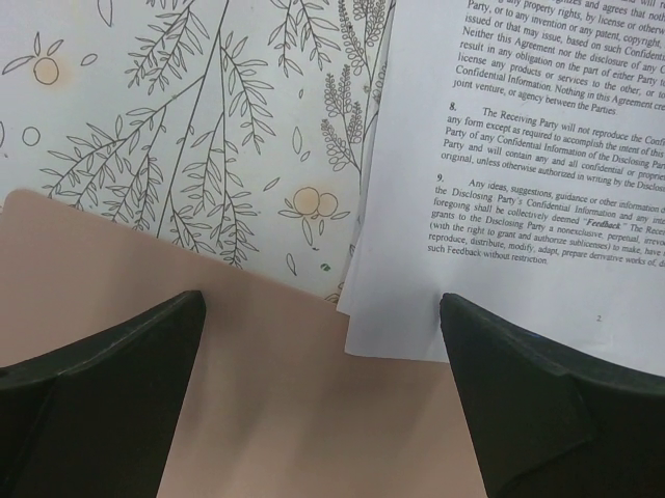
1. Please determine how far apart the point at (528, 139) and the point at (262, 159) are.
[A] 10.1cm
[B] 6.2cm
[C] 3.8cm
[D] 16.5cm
A
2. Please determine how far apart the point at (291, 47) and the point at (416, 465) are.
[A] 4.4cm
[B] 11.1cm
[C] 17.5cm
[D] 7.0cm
C
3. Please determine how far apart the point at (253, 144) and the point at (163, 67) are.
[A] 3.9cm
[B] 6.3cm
A
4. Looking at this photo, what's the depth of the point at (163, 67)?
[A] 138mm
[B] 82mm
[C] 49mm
A
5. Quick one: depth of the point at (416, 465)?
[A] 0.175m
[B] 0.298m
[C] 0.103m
A
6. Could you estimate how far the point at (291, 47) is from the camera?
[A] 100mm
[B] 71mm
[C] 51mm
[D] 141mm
D
